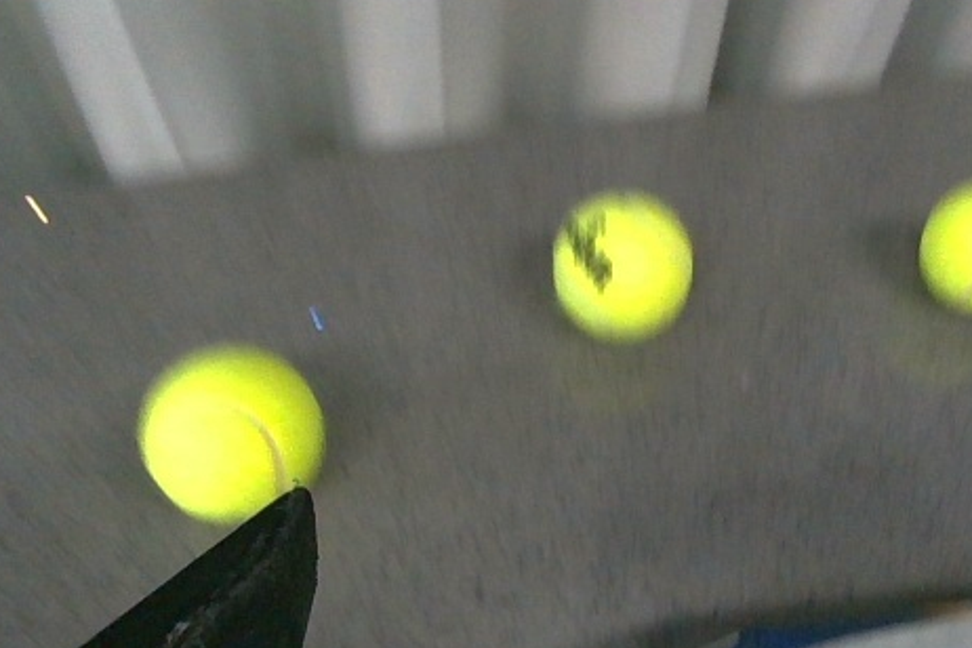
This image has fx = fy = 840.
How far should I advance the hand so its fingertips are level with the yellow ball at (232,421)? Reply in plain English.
Approx. 0.17 m.
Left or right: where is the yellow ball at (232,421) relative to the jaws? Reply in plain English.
Should be left.
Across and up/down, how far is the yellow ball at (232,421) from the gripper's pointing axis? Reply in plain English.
You'd move 0.13 m to the left and 0.11 m down.
